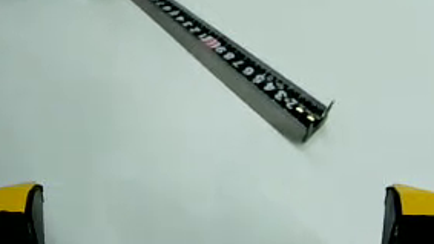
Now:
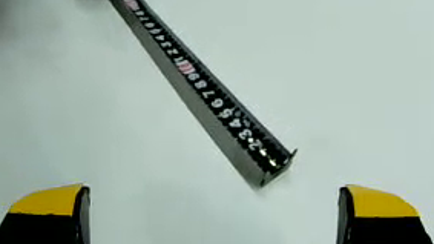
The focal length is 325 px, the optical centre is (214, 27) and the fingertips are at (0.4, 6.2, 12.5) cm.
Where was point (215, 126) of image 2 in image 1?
[248, 92]
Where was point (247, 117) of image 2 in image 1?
[280, 80]
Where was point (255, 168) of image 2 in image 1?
[293, 125]
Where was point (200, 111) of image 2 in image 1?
[231, 80]
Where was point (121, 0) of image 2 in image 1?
out of view
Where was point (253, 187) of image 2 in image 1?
[295, 144]
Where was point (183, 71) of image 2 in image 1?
[209, 46]
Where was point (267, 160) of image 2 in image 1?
[305, 116]
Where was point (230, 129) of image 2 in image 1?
[265, 92]
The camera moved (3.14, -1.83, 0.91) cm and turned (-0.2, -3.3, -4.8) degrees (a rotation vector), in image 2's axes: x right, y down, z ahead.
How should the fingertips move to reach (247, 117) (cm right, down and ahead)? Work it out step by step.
In image 1: (280, 80)
Lens distortion: small
With the camera's turn undone = (280, 80) rotated by (0.2, 3.3, 4.8) degrees = (295, 86)
Disparity in x = 295 − 247 = 48 px
Pixels from centre = 295 − 214 = 81 px
Depth = (focal length × move right − pixels from centre × move ahead) / disparity = (325 × 3.14 − 81 × 0.91) / 48 = (1020.5 − 73.71) / 48 = 946.79 / 48 = 19.7 cm
Right of the camera ≈ 2.1 cm
Down from the camera ≈ 5.6 cm
Offset = (right, down, depth) − fingertips = (2.1, 5.6, 19.7) − (0.4, 6.2, 12.5) = (1.7, -0.6, 7.2) cm
Between the fingers? no
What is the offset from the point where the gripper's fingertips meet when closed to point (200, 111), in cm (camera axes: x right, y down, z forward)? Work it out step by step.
In image 1: (231, 80)
Lens distortion: small
With the camera's turn undone = (231, 80) rotated by (0.2, 3.3, 4.8) degrees = (245, 81)
Disparity in x = 245 − 200 = 45 px
Pixels from centre = 245 − 214 = 31 px
Depth = (focal length × move right − pixels from centre × move ahead) / disparity = (325 × 3.14 − 31 × 0.91) / 45 = (1020.5 − 28.21) / 45 = 992.29 / 45 = 22.1 cm
Right of the camera = (x − centre x) × depth / focal length = (200 − 214) × 22.1 / 325 = -1.0 cm
Down from the camera = (y − centre y) × depth / focal length = (111 − 27) × 22.1 / 325 = 5.7 cm
Offset = (right, down, depth) − fingertips = (-1.0, 5.7, 22.1) − (0.4, 6.2, 12.5) = (-1.4, -0.5, 9.6) cm
Between the fingers? no
